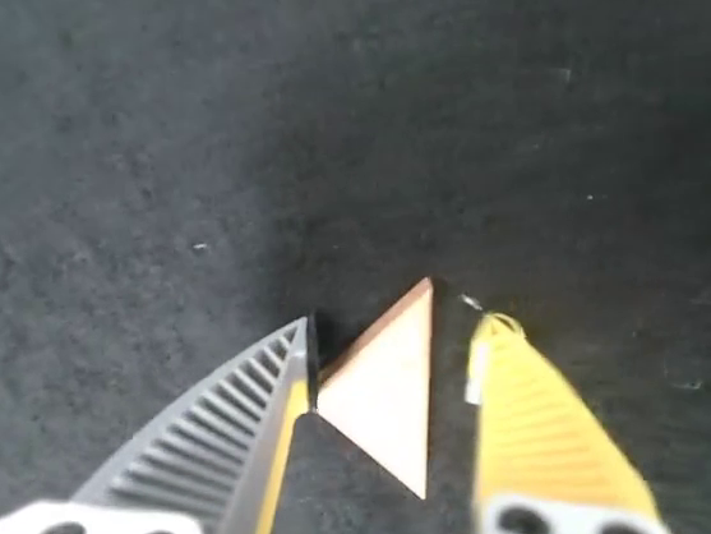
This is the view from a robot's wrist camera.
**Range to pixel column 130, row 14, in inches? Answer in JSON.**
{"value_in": 3.7}

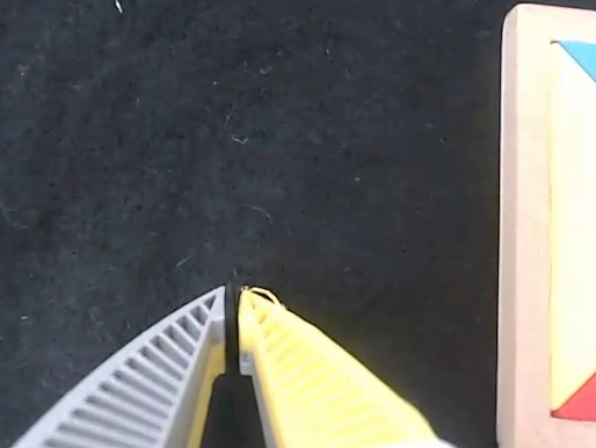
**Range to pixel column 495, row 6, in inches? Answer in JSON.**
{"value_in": 6.1}

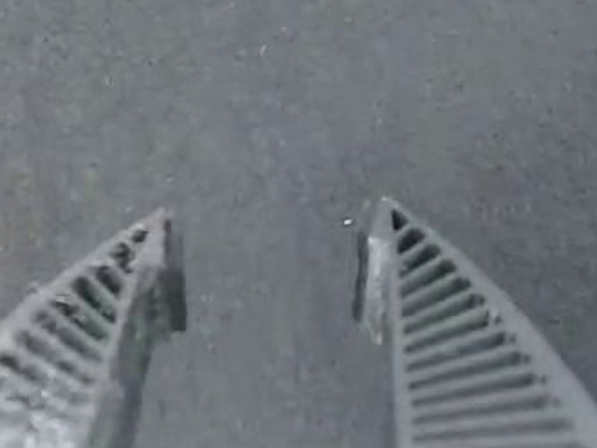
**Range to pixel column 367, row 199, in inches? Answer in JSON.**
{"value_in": 7.2}

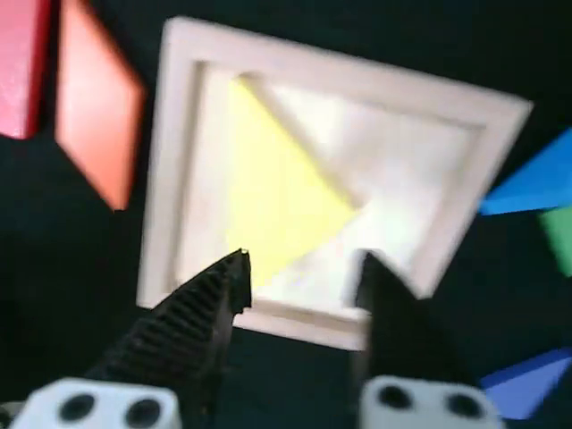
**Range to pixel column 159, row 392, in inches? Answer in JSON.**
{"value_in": 3.0}

